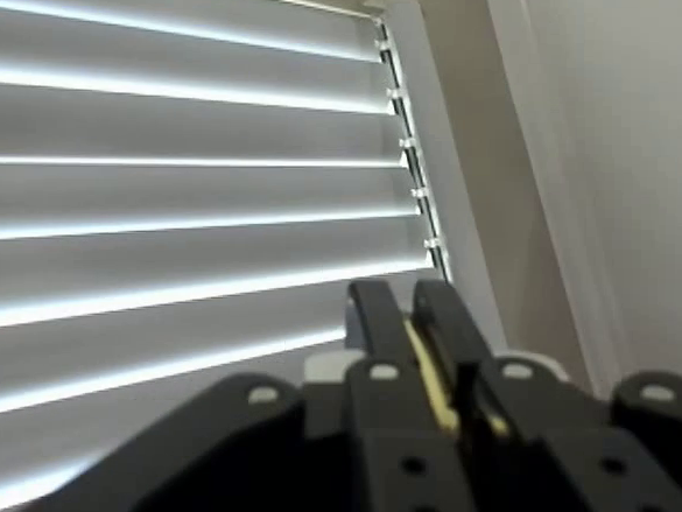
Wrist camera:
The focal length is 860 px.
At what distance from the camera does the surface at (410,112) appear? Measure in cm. 125.0
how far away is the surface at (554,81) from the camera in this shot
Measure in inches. 59.7
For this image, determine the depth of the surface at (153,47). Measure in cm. 93.4
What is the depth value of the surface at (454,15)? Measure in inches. 56.8
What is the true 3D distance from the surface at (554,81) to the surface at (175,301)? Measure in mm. 901
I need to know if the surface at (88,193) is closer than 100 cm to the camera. yes
